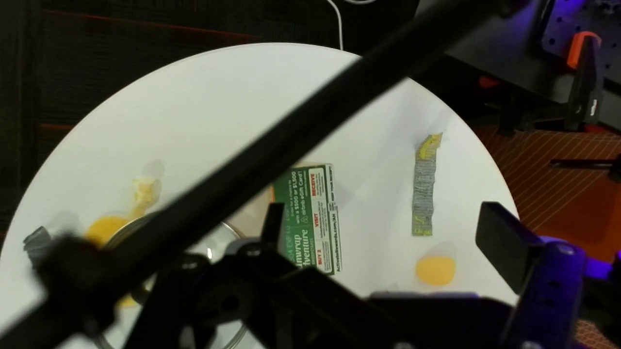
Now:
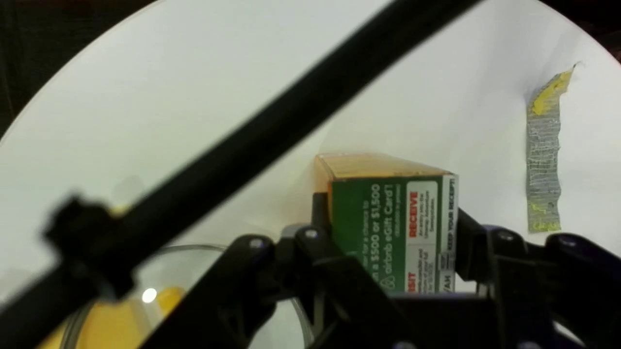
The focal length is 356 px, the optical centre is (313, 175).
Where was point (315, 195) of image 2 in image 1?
moved
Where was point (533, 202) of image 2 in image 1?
[416, 215]
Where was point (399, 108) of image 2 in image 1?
[335, 142]
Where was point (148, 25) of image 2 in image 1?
[184, 68]
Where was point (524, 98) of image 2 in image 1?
[414, 147]
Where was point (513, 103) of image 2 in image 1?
[408, 149]
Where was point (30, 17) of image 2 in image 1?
[54, 26]
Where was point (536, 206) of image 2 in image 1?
[418, 217]
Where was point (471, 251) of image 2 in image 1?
on the gripper
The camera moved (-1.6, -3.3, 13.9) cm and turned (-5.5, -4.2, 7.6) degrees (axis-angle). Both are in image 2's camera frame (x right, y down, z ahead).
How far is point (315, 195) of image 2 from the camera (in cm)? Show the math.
In image 1: it moved, so can't triangulate
Estimated depth: about 16.1 cm
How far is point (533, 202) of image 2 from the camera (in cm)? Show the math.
In image 1: (416, 215)
Lens distortion: small
With the camera's turn undone = (416, 215) rotated by (5.5, 4.2, -7.6) degrees = (447, 165)
Parallax in x = 447 - 533 = -86 px
Pixels from centre = 447 - 313 = 134 px
Depth = (focal length * move right - pixels from centre * move ahead) / parallax = (356 * (-1.6) - 134 * 13.9) / (-86) = (-569.6 - 1862.6) / (-86) = -2432.2 / (-86) = 28.3 cm
